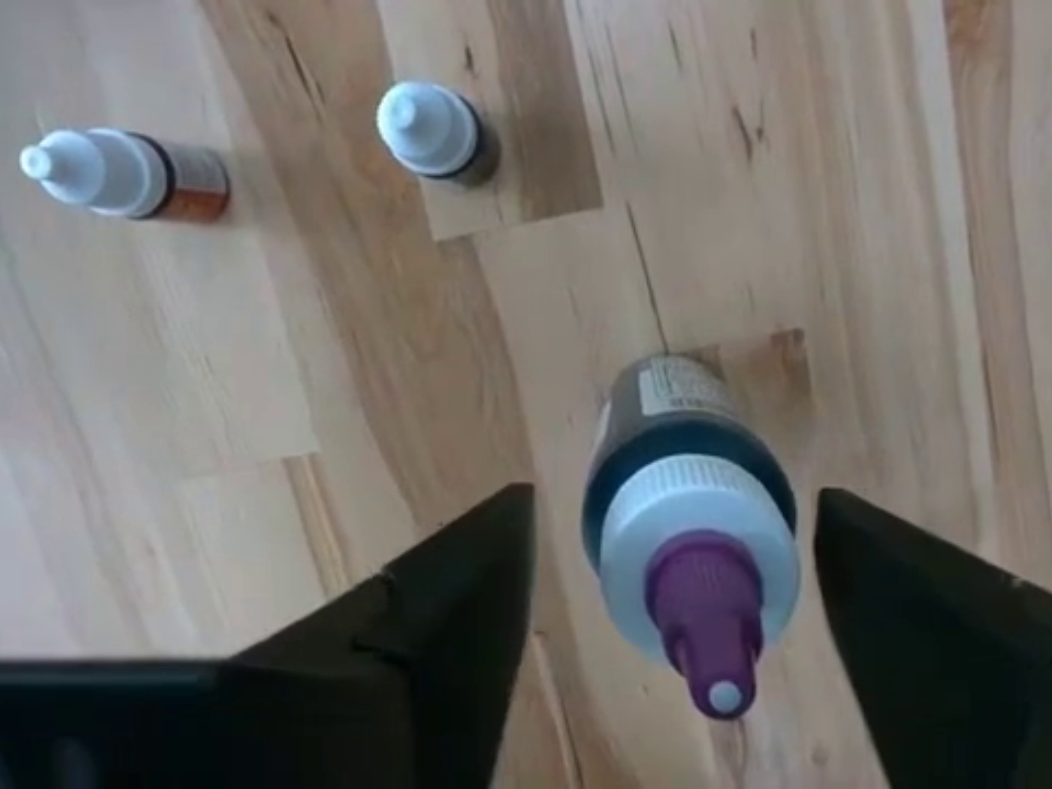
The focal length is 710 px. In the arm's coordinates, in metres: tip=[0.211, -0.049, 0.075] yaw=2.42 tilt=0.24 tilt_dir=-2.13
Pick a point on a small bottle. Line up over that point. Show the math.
Small bottle: at (123, 174)
Where the gripper would land: (689, 524)
Gap right in the image ≈ -0.114 m
Gap up in the image ≈ 0.062 m
Image right, in the arm's axes = (cos(yaw), sin(yaw)) = (cos(2.42), sin(2.42)) = (-0.751, 0.661)
Image up, in the arm's axes = (-sin(yaw), cos(yaw)) = (-0.661, -0.751)
Move = gap right × image right + gap up × image up = -0.114 × (-0.751, 0.661) + 0.062 × (-0.661, -0.751) = (0.045, -0.122) m
Target = tip + move = (0.211, -0.049) + (0.045, -0.122) = (0.256, -0.171) m
Distance to move = √(0.045² + (-0.122)²) = 0.130 m
Lined up before the move (within 0.02 m)? 0.130 ≥ 0.02, so no
